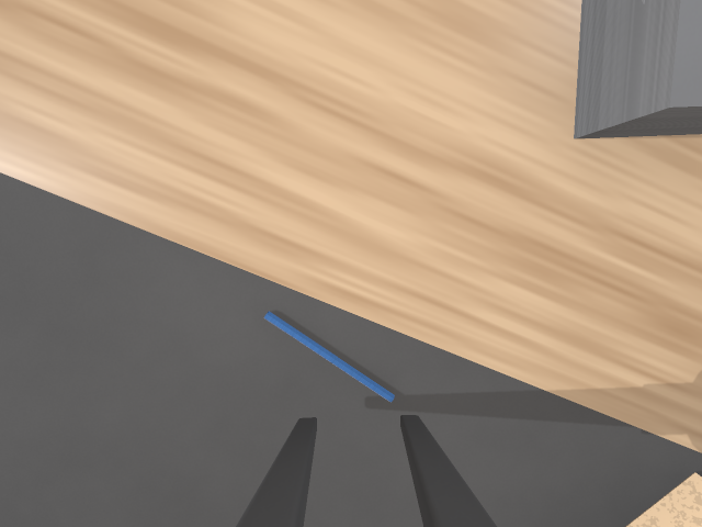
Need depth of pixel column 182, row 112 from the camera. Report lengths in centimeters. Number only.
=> 11.1
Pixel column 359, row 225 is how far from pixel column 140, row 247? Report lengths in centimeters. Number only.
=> 7.9
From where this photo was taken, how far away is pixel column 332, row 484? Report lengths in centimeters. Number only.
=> 13.4
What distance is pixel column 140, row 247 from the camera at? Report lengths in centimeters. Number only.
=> 11.9
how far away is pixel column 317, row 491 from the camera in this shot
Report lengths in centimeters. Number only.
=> 13.4
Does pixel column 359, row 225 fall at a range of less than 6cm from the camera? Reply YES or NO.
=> NO
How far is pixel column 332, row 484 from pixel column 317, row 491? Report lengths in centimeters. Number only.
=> 0.7
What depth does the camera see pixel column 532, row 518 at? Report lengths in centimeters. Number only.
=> 13.7
